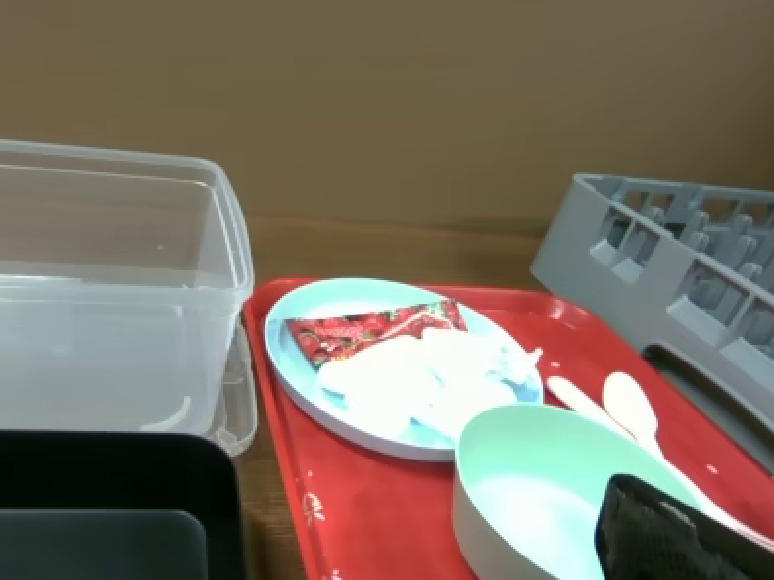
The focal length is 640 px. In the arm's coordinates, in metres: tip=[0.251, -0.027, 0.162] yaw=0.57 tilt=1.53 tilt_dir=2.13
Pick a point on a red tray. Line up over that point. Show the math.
Red tray: at (369, 498)
Where the gripper would land: below the image
Offset right in the image ~ 0.069 m
Offset up in the image ~ 0.169 m
Image right, in the arm's axes = (cos(yaw), sin(yaw)) = (cos(0.57), sin(0.57)) = (0.842, 0.540)
Image up, in the arm's axes = (-sin(yaw), cos(yaw)) = (-0.540, 0.842)
Move = offset right * image right + offset up * image up = 0.069 * (0.842, 0.540) + 0.169 * (-0.540, 0.842) = (-0.033, 0.180) m
Goal = tip + move = (0.251, -0.027) + (-0.033, 0.180) = (0.218, 0.153) m
Length of the move = sqrt((-0.033)**2 + 0.180**2) = 0.183 m
Lined up to begin with (within 0.02 m)? 0.183 >= 0.02, so no
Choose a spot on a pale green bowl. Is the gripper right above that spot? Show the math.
Pale green bowl: at (539, 459)
Where the gripper would land: below the image
Offset right in the image ~ 0.160 m
Offset up in the image ~ 0.188 m
Image right, in the arm's axes = (cos(yaw), sin(yaw)) = (cos(0.57), sin(0.57)) = (0.842, 0.540)
Image up, in the arm's axes = (-sin(yaw), cos(yaw)) = (-0.540, 0.842)
Move = offset right * image right + offset up * image up = 0.160 * (0.842, 0.540) + 0.188 * (-0.540, 0.842) = (0.033, 0.245) m
Goal = tip + move = (0.251, -0.027) + (0.033, 0.245) = (0.284, 0.218) m
Length of the move = sqrt(0.033**2 + 0.245**2) = 0.247 m
Lined up (within 0.02 m)? 0.247 >= 0.02, so no
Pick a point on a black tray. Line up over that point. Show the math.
Black tray: at (122, 559)
Where the gripper would land: below the image
Offset right in the image ~ -0.045 m
Offset up in the image ~ 0.118 m
Image right, in the arm's axes = (cos(yaw), sin(yaw)) = (cos(0.57), sin(0.57)) = (0.842, 0.540)
Image up, in the arm's axes = (-sin(yaw), cos(yaw)) = (-0.540, 0.842)
Move = offset right * image right + offset up * image up = -0.045 * (0.842, 0.540) + 0.118 * (-0.540, 0.842) = (-0.102, 0.075) m
Goal = tip + move = (0.251, -0.027) + (-0.102, 0.075) = (0.149, 0.048) m
Length of the move = sqrt((-0.102)**2 + 0.075**2) = 0.127 m
Lined up to begin with (within 0.02 m)? 0.127 >= 0.02, so no
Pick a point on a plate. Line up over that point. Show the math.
Plate: at (330, 298)
Where the gripper would land: below the image
Offset right in the image ~ 0.053 m
Offset up in the image ~ 0.342 m
Image right, in the arm's axes = (cos(yaw), sin(yaw)) = (cos(0.57), sin(0.57)) = (0.842, 0.540)
Image up, in the arm's axes = (-sin(yaw), cos(yaw)) = (-0.540, 0.842)
Move = offset right * image right + offset up * image up = 0.053 * (0.842, 0.540) + 0.342 * (-0.540, 0.842) = (-0.140, 0.317) m
Goal = tip + move = (0.251, -0.027) + (-0.140, 0.317) = (0.111, 0.290) m
Length of the move = sqrt((-0.140)**2 + 0.317**2) = 0.347 m
Lined up to begin with (within 0.02 m)? 0.347 >= 0.02, so no
